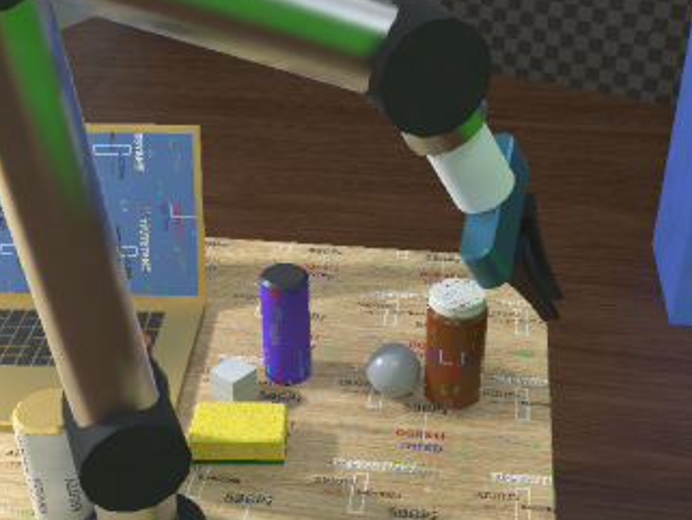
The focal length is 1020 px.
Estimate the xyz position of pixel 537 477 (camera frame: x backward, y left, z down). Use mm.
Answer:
(-1007, -192, 218)

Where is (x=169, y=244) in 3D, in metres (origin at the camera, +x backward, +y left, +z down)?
(-1.246, 0.216, -0.018)

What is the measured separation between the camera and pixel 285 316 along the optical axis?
3.561 feet

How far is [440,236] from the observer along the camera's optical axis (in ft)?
8.828

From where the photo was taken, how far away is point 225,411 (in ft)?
3.441

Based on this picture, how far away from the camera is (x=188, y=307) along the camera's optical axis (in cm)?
125.6

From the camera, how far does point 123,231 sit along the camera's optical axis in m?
1.244

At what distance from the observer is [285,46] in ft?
2.284

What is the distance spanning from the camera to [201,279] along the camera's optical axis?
4.123 ft

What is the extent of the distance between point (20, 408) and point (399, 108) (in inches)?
17.72

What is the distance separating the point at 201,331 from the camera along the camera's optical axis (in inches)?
48.51

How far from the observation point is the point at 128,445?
0.790 meters

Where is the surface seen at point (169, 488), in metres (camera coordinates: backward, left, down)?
(-0.826, 0.145, 0.187)
